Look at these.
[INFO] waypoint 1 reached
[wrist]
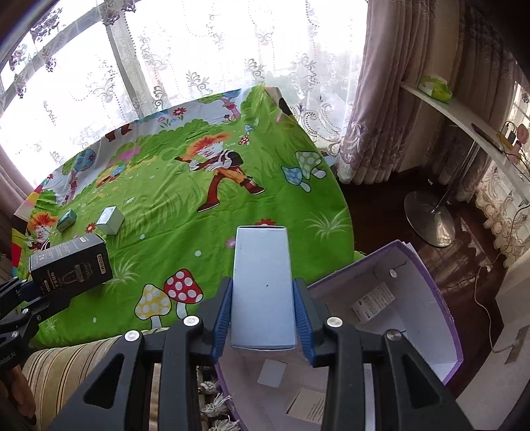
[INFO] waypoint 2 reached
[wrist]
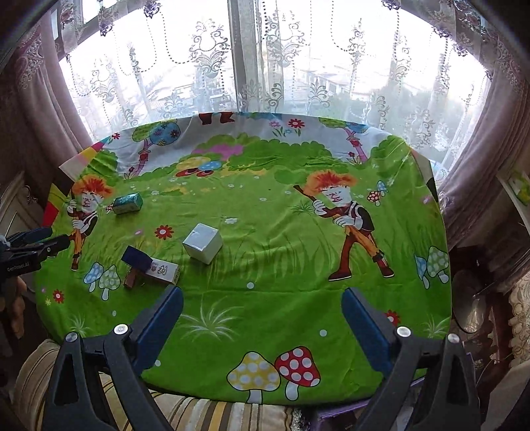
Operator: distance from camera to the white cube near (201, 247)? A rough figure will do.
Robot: ~279 millimeters.
